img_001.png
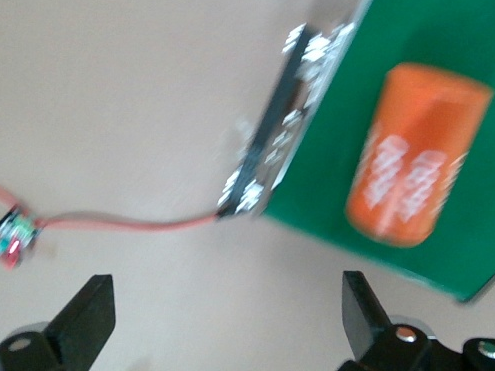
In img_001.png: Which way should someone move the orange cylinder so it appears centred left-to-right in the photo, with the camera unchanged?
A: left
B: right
A: left

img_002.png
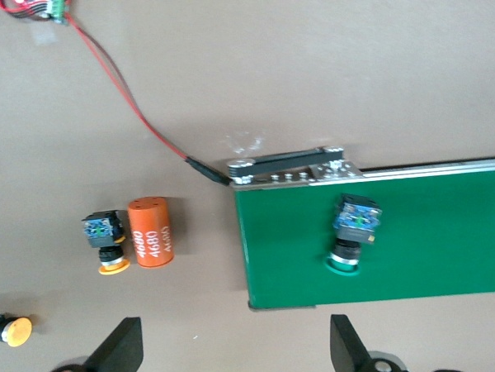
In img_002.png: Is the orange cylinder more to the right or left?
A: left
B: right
A: left

